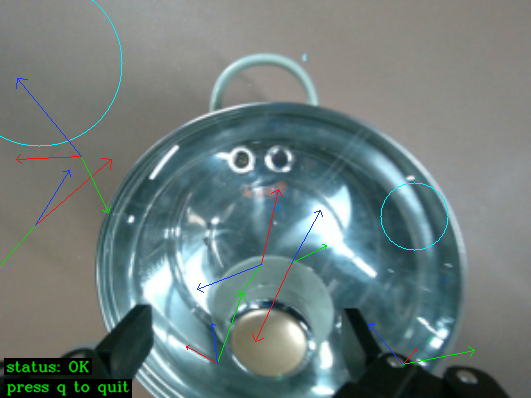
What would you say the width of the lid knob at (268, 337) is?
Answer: I'd put it at 36 mm.
